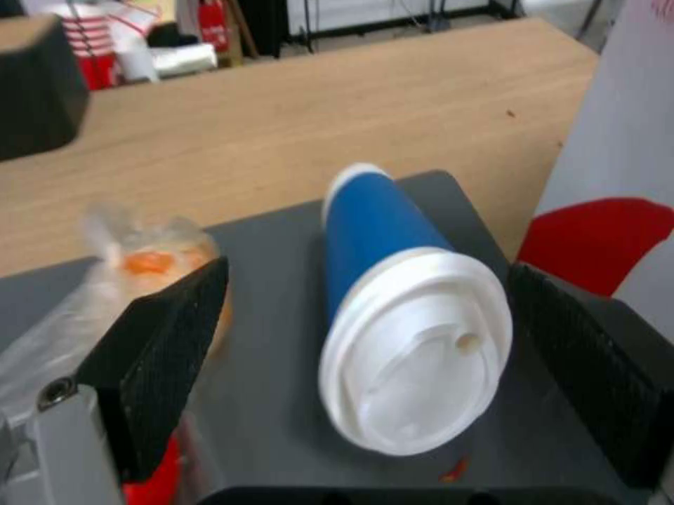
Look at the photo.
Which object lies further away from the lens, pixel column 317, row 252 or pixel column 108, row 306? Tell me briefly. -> Pixel column 317, row 252 sits farther back.
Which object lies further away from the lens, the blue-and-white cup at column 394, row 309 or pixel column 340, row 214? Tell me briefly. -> Pixel column 340, row 214 sits farther back.
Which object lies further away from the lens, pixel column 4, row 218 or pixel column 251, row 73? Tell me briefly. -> Pixel column 251, row 73 sits farther back.
